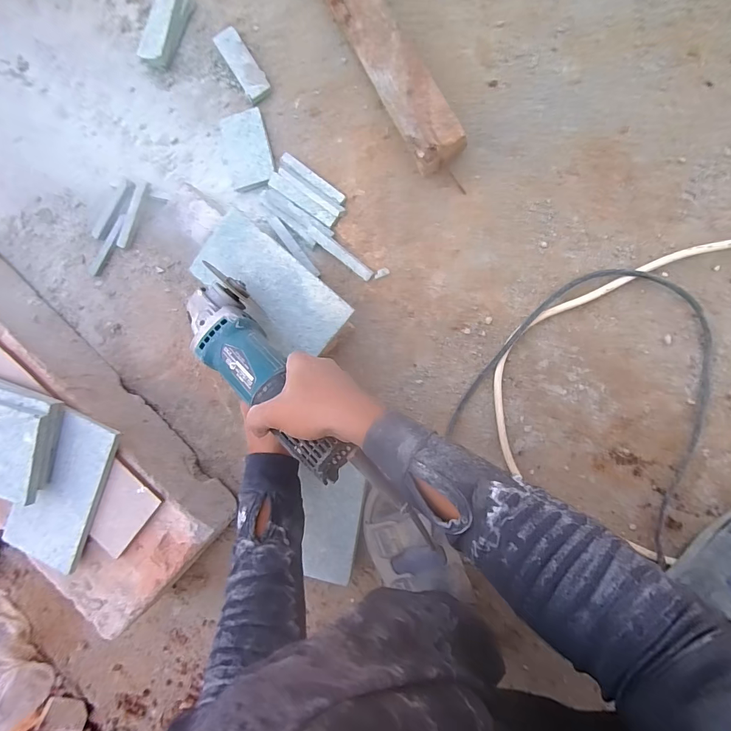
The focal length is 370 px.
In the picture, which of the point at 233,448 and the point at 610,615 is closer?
the point at 610,615

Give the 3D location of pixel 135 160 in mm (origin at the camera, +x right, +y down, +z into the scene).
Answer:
(-331, -296, 539)

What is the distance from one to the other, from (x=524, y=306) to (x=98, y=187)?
625mm

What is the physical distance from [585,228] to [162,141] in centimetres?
58.3

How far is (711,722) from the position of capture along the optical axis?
0.156 metres

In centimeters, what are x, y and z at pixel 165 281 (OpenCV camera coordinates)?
(-28.8, -12.1, 53.9)

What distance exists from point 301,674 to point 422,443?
0.482 feet

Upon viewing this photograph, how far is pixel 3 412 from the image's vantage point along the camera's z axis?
0.409 m

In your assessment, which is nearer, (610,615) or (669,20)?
(610,615)

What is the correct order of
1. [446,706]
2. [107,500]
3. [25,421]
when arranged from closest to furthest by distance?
[446,706] → [25,421] → [107,500]

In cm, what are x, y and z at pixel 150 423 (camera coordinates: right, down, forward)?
(-29.8, 8.1, 51.9)

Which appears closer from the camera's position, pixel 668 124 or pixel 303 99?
pixel 668 124

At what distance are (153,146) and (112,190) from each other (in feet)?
0.287

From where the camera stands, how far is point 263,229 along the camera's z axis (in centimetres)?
50.5

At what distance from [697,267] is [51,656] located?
1.077 meters

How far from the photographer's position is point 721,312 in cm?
42.5

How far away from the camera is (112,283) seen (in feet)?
1.810

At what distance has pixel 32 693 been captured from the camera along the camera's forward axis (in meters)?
0.585

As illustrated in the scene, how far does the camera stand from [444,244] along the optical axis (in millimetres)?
469

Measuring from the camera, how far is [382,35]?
1.444 ft

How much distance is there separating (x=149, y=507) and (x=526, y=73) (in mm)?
677

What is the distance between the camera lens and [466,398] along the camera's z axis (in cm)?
47.1

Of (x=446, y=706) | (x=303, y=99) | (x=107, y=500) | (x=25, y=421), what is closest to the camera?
(x=446, y=706)
